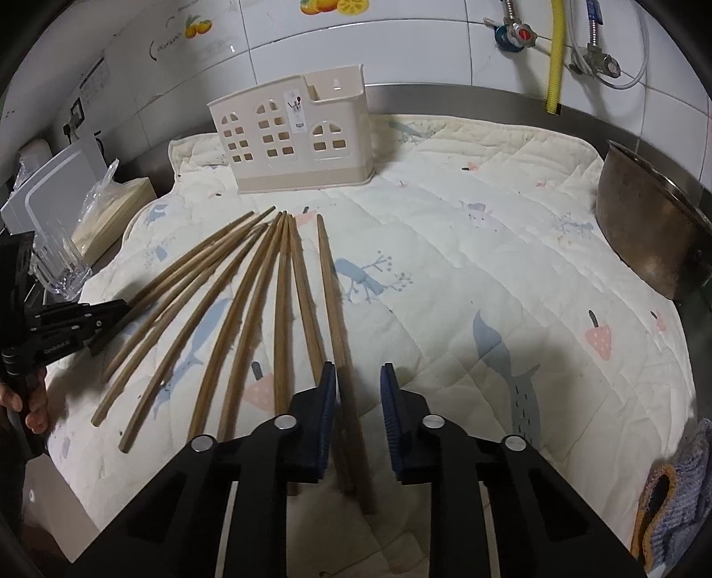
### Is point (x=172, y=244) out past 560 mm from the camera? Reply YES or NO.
NO

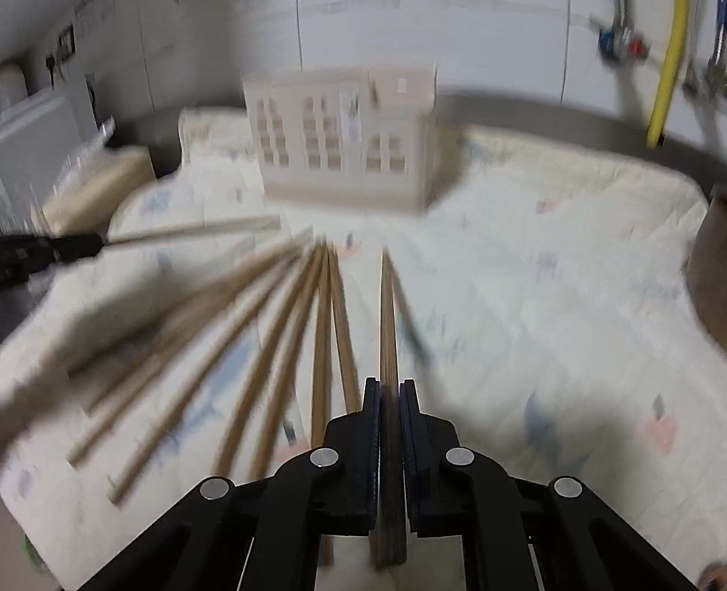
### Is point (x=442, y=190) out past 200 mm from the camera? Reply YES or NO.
YES

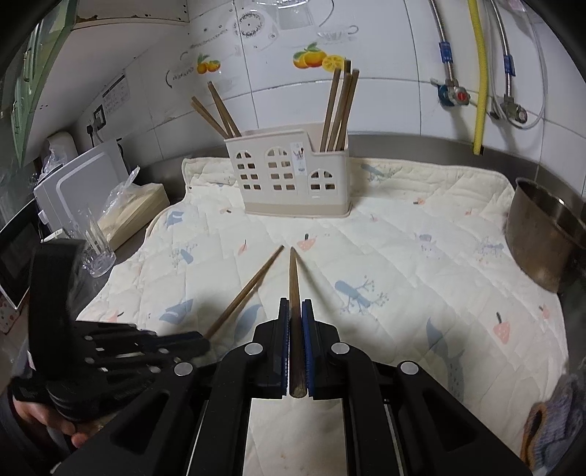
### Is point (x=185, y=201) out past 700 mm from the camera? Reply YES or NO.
NO

